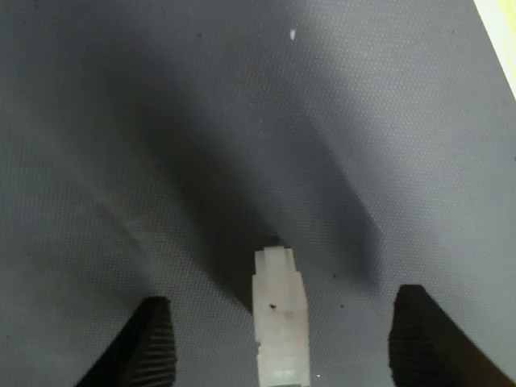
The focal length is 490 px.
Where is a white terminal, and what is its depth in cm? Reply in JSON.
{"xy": [280, 306], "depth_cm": 10.8}
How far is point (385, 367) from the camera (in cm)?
14.9
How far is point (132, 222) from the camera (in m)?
0.125
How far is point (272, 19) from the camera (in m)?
0.107
